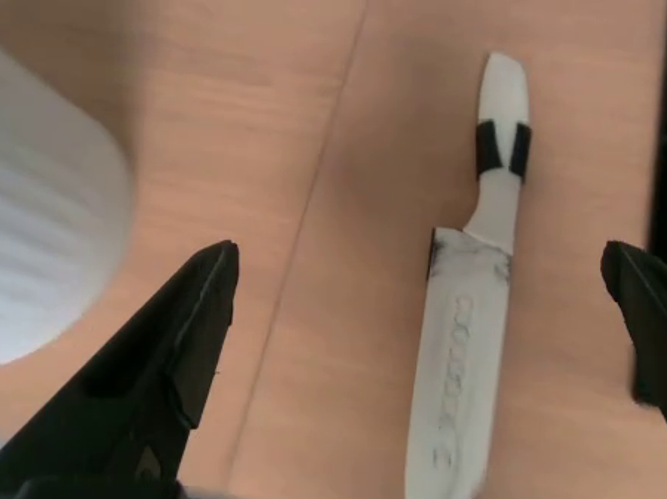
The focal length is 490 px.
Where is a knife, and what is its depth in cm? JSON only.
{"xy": [470, 252], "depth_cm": 26.9}
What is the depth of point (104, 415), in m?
0.07
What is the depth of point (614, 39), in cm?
31.8
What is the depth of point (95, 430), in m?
0.07
